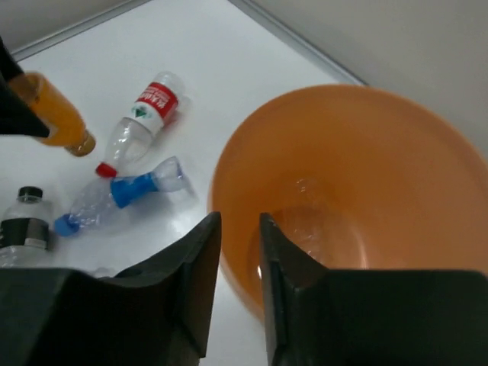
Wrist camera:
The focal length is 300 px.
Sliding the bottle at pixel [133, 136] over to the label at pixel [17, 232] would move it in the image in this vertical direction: down.
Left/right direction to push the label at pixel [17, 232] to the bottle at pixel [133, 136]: right.
